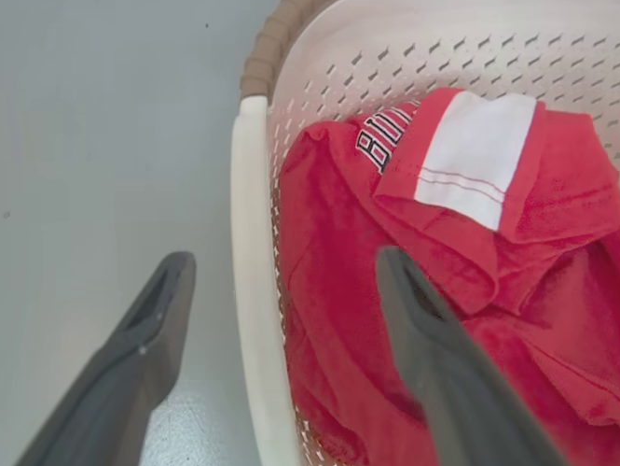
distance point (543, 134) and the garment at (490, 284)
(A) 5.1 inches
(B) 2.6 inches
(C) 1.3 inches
(B)

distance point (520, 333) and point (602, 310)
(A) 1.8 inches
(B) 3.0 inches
(A)

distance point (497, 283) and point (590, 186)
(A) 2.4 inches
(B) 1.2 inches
(A)

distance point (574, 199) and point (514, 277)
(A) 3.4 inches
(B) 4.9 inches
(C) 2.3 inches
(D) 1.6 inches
(D)

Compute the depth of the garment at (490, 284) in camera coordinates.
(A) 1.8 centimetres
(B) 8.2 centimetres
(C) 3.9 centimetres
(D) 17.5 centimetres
(D)

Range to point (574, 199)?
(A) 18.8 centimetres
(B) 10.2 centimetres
(A)

